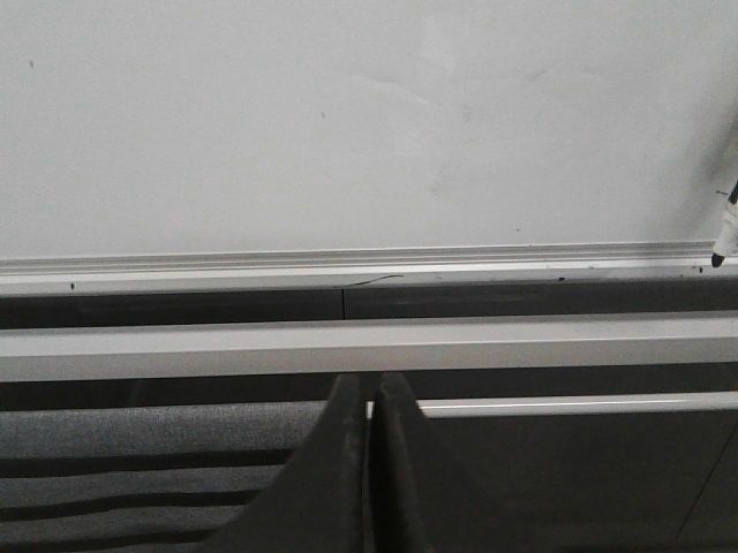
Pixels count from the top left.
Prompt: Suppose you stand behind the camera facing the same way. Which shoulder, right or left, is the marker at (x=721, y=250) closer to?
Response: right

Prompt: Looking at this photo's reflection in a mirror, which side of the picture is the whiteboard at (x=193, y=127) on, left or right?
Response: right

